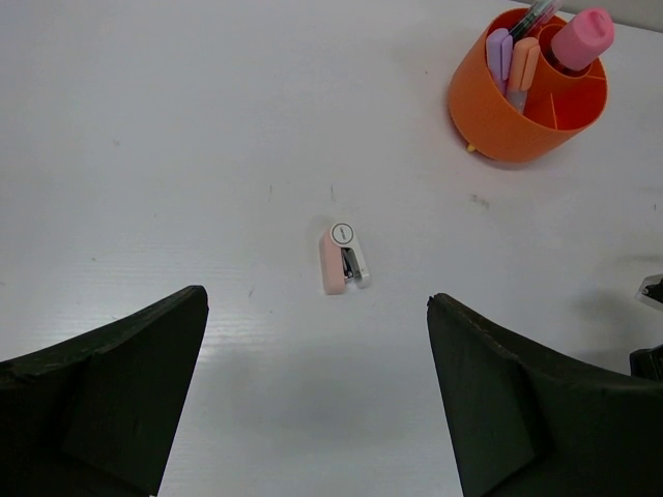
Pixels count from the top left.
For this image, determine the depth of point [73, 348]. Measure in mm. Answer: 87 millimetres
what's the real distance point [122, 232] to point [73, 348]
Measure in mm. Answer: 312 millimetres
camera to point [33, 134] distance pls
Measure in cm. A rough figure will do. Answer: 37 centimetres
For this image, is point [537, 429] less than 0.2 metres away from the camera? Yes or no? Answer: Yes
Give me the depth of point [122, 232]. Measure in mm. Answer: 366 millimetres
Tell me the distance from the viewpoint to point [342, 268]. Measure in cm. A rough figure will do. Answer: 38 centimetres
